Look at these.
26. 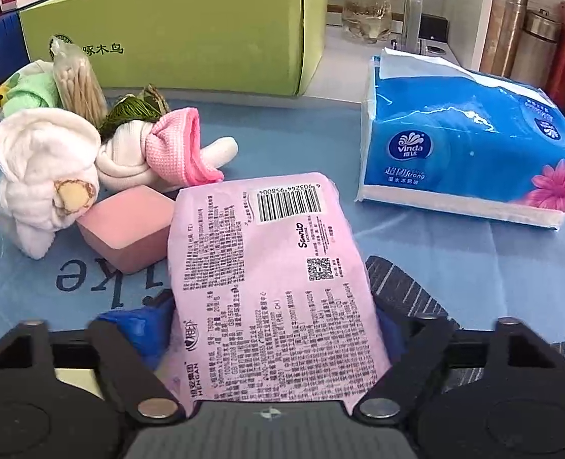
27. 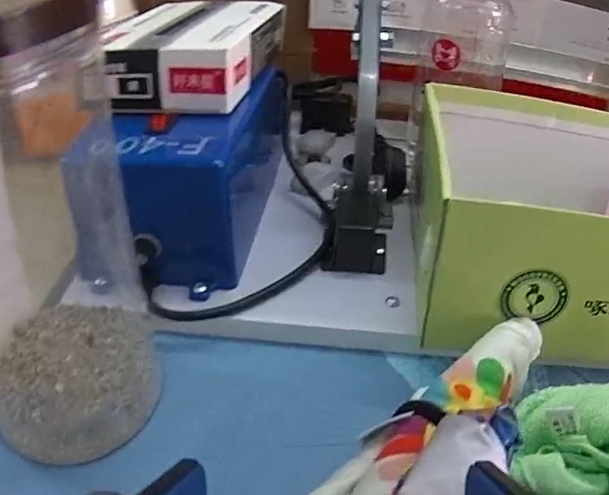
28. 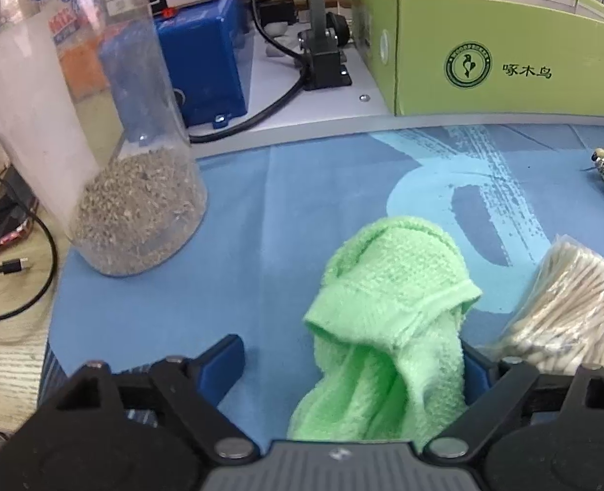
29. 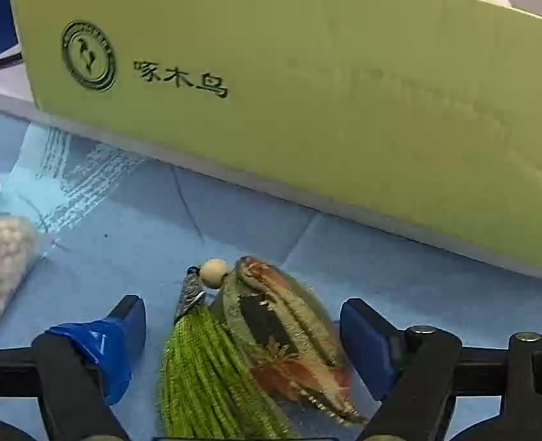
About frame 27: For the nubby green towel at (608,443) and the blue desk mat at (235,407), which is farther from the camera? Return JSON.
{"answer": "blue desk mat"}
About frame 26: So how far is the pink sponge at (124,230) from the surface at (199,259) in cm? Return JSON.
{"answer_cm": 6.2}
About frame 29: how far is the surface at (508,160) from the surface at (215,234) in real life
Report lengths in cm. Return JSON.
{"answer_cm": 11.5}
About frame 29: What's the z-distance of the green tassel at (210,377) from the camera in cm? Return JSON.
{"answer_cm": 12.8}
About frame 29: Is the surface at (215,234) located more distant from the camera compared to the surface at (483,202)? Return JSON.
{"answer": true}
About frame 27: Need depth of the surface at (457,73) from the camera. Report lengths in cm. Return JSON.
{"answer_cm": 37.2}
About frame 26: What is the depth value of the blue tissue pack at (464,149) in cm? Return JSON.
{"answer_cm": 16.9}
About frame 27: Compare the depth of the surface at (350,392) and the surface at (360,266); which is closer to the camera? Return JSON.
{"answer": "surface at (350,392)"}
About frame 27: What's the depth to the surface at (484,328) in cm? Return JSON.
{"answer_cm": 26.8}
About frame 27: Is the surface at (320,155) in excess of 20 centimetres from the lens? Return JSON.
{"answer": true}
